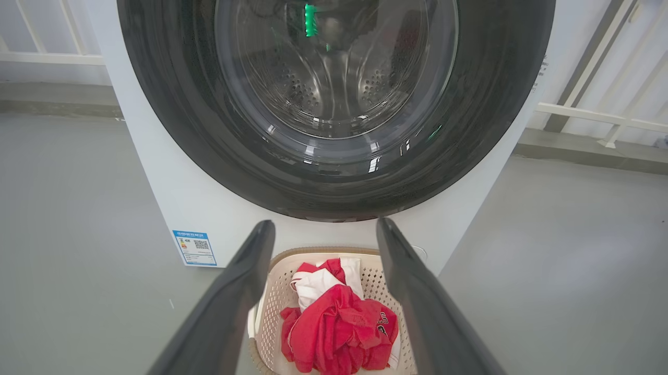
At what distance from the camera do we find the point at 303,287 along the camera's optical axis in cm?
48.5

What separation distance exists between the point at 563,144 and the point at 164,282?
1831 mm

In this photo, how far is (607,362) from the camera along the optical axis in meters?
0.550

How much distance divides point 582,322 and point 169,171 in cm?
102.1

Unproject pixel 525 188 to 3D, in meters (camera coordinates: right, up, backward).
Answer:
(0.860, 0.041, -1.112)

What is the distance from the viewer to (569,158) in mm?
1319

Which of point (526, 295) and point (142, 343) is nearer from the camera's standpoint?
point (142, 343)

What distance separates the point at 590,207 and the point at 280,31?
1.463 meters

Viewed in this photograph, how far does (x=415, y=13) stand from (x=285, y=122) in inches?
8.99

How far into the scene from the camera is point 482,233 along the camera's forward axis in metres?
0.830

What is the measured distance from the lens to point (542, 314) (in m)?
0.626

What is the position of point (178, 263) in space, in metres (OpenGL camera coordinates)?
(-0.351, -0.151, -0.570)

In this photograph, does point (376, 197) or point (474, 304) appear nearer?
point (376, 197)

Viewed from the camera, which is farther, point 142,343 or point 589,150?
point 589,150

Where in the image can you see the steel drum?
(334,88)

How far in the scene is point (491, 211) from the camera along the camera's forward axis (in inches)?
36.81

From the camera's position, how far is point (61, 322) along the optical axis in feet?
1.433

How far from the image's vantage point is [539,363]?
0.528 metres
